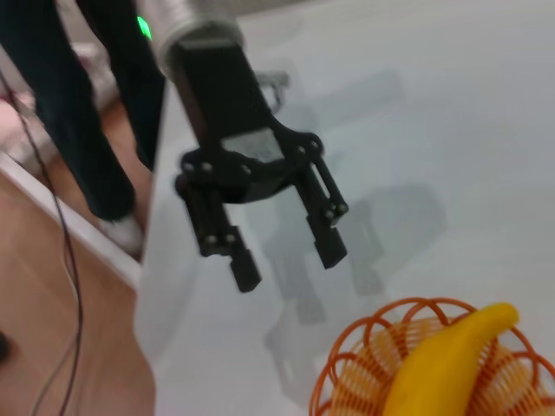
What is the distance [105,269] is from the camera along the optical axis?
4.703 ft

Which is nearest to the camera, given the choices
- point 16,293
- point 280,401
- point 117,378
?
point 280,401

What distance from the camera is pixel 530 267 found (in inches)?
13.51

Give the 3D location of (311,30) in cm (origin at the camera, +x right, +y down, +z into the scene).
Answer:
(3.1, -19.6, 58.0)

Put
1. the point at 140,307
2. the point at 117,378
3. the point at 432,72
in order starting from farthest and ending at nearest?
the point at 117,378
the point at 432,72
the point at 140,307

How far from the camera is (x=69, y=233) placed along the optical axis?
1470 mm

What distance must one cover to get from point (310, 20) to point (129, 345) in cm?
94.7

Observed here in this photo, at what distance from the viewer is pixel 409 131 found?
44.7cm

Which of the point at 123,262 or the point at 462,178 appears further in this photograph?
the point at 123,262

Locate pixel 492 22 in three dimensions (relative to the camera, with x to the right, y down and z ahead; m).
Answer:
(0.204, -0.181, 0.515)

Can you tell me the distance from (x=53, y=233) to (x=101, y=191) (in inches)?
14.23

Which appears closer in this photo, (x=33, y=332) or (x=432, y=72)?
(x=432, y=72)

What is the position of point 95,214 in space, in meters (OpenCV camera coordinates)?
(-0.483, 0.014, 1.361)

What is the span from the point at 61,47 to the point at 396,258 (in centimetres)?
89.4

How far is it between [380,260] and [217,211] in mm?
155

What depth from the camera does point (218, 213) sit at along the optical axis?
0.26 m

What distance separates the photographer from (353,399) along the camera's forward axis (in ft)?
0.94

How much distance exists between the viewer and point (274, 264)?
1.281 feet

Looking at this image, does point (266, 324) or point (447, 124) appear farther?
point (447, 124)

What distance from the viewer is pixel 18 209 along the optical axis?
1650 millimetres

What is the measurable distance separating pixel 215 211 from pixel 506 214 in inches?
8.74

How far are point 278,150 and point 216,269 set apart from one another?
15.1cm

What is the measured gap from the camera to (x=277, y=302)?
1.210 feet
